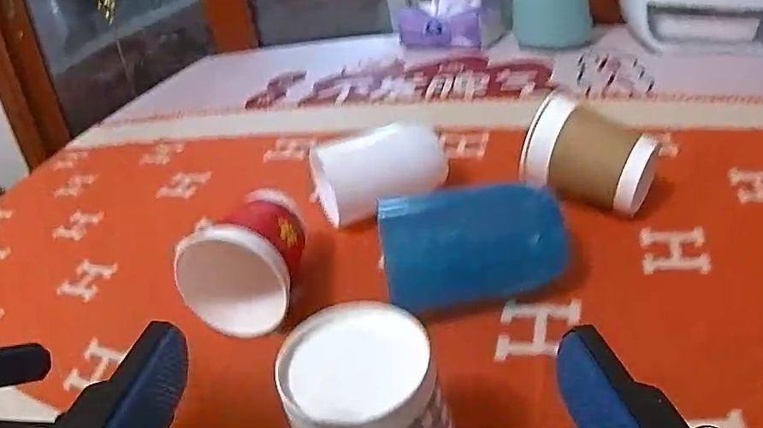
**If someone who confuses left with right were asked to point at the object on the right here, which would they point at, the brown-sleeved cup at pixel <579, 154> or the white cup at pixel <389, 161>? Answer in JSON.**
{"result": "the white cup"}

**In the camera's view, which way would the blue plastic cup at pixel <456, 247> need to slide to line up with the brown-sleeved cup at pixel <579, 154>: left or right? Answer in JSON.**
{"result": "right"}

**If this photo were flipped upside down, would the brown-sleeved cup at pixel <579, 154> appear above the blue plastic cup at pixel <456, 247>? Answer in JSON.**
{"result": "no"}

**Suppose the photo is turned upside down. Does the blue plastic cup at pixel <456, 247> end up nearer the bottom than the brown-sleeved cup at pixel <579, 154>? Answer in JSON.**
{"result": "no"}

